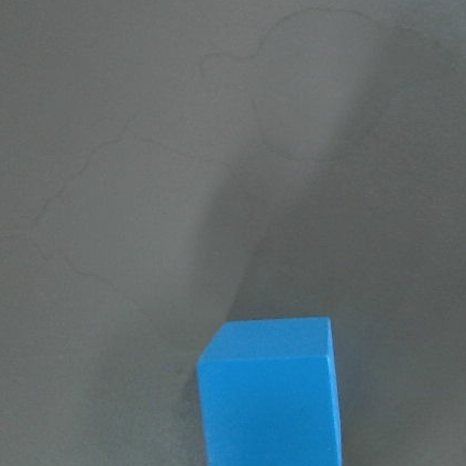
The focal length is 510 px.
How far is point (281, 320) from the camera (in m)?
0.229
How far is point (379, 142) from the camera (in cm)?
22.2
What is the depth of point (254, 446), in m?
0.185
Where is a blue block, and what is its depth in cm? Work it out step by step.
Pixel: (267, 378)
Endpoints: (202, 404), (337, 396)
Size in pixels = √((337 − 202)² + (404 − 396)²) = 135 px
True size ≈ 4.9 cm
Depth = focal length × true size / size in pixels = 510 × 4.9 / 135 = 18.5 cm
